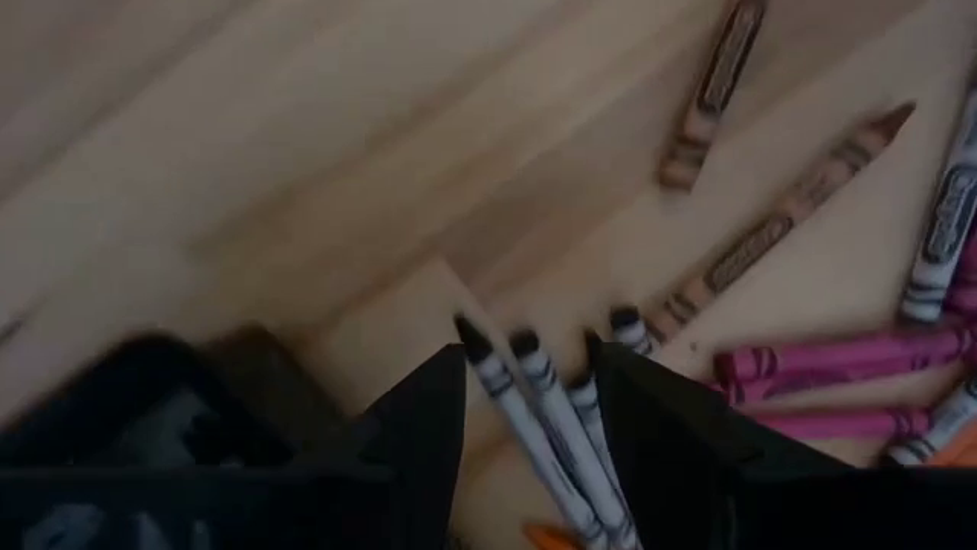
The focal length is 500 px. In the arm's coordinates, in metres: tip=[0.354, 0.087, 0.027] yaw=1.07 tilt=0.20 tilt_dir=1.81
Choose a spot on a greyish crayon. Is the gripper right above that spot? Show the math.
Greyish crayon: pixel (493, 373)
Where the gripper would land: (513, 325)
Gap right in the image ~ -0.007 m
Gap up in the image ~ -0.013 m
Image right, in the arm's axes = (cos(yaw), sin(yaw)) = (cos(1.07), sin(1.07)) = (0.480, 0.877)
Image up, in the arm's axes = (-sin(yaw), cos(yaw)) = (-0.877, 0.480)
Move = gap right * image right + gap up * image up = -0.007 * (0.480, 0.877) + (-0.013) * (-0.877, 0.480) = (0.008, -0.012) m
New position = tip + move = (0.354, 0.087) + (0.008, -0.012) = (0.362, 0.075) m
Distance to move = sqrt(0.008**2 + (-0.012)**2) = 0.014 m
Lined up (within 0.02 m)? 0.014 < 0.02, so yes
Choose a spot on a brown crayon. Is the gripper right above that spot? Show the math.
Brown crayon: pixel (832, 173)
Where the gripper would land: (513, 325)
Gap right in the image ~ 0.089 m
Gap up in the image ~ 0.042 m
Image right, in the arm's axes = (cos(yaw), sin(yaw)) = (cos(1.07), sin(1.07)) = (0.480, 0.877)
Image up, in the arm's axes = (-sin(yaw), cos(yaw)) = (-0.877, 0.480)
Move = gap right * image right + gap up * image up = 0.089 * (0.480, 0.877) + 0.042 * (-0.877, 0.480) = (0.006, 0.098) m
New position = tip + move = (0.354, 0.087) + (0.006, 0.098) = (0.360, 0.185) m
Distance to move = sqrt(0.006**2 + 0.098**2) = 0.098 m
Lined up (within 0.02 m)? 0.098 >= 0.02, so no
